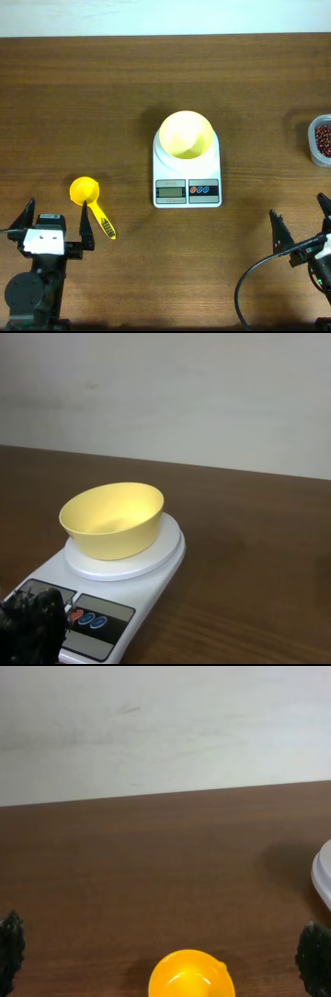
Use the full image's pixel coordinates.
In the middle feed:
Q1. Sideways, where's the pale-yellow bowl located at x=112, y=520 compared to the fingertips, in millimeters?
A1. Left: 132 millimeters.

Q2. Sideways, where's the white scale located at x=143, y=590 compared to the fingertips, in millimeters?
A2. Left: 70 millimeters.

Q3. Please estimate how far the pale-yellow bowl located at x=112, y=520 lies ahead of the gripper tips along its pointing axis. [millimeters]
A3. ~281 millimeters.

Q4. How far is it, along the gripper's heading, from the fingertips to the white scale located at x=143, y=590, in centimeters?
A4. ~17.4 centimeters.

